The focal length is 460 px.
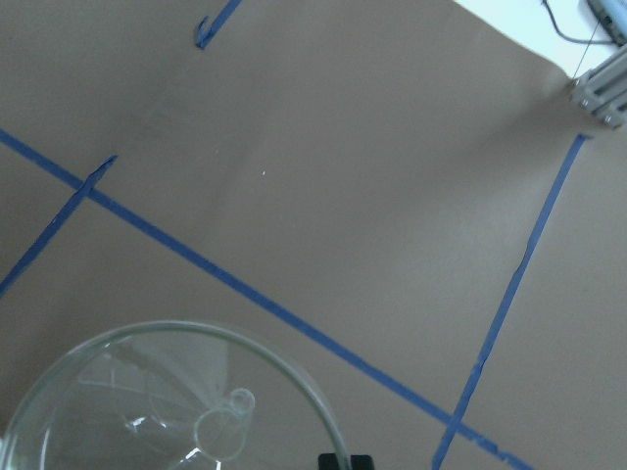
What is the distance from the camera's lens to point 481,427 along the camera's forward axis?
41.8cm

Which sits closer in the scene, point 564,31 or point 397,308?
point 397,308

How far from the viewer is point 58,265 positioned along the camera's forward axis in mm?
383

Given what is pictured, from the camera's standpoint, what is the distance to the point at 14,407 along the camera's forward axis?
0.35 metres

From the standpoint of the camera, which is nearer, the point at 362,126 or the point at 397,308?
the point at 397,308

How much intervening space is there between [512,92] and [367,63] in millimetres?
168

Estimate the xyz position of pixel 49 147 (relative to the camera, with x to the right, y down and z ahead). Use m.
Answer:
(-0.234, -0.080, 0.403)

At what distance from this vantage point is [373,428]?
0.40 m

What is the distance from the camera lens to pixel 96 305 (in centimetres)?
38.2

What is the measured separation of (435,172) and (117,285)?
321mm

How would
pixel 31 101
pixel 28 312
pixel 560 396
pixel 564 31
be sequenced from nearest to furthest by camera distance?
pixel 28 312
pixel 31 101
pixel 560 396
pixel 564 31

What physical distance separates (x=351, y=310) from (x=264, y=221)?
11.5 cm

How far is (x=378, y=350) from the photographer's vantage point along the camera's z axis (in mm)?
416

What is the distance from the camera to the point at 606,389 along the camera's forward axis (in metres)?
0.45

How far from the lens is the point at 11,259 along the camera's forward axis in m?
0.38

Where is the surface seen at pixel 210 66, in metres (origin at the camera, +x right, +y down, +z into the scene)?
(-0.102, -0.169, 0.447)

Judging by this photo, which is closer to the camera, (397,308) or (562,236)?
(397,308)

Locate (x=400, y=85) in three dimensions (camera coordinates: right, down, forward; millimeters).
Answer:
(91, -161, 482)

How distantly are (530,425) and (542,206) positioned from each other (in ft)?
0.72

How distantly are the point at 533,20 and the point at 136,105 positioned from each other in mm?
585

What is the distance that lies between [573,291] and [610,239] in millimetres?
78

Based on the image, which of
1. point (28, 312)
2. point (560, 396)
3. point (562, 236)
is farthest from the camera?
point (562, 236)

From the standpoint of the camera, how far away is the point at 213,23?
458 mm
